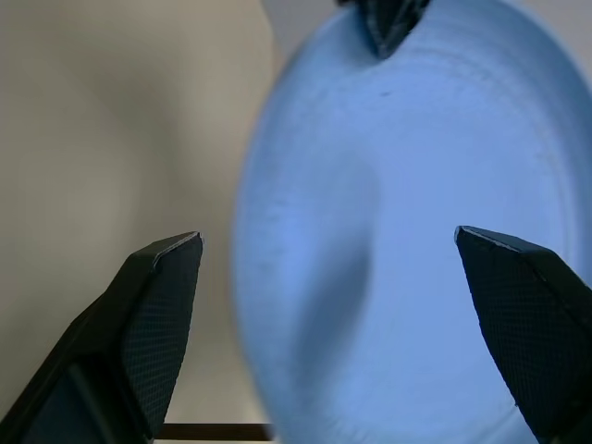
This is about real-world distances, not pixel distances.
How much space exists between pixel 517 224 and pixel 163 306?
158 mm

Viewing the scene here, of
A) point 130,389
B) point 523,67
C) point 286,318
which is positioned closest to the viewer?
point 130,389

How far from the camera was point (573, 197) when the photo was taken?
0.578ft

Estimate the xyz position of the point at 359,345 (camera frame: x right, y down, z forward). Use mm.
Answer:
(22, 41, 122)

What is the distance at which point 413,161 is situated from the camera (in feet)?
0.445

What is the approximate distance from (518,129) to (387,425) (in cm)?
13.7

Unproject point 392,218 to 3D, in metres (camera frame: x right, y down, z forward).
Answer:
(0.035, -0.001, 0.130)

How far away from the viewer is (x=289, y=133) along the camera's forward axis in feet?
0.395

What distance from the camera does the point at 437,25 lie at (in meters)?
0.132

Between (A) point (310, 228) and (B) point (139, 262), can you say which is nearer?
(B) point (139, 262)

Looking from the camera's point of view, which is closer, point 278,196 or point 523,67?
point 278,196

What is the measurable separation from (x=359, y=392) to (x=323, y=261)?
4.6 centimetres

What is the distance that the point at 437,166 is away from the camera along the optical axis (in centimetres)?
14.1

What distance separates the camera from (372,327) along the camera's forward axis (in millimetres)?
125

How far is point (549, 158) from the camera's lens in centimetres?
17.2

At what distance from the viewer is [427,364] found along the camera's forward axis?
0.132 meters

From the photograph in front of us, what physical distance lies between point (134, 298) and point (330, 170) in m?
0.075

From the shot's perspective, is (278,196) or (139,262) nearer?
(139,262)

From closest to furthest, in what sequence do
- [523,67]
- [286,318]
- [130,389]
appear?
[130,389]
[286,318]
[523,67]

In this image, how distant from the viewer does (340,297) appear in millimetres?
119

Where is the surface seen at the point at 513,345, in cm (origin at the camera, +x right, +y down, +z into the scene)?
(4.7, 2.7, 7.8)

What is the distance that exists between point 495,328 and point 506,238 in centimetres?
2.1

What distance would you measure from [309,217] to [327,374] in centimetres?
4.9
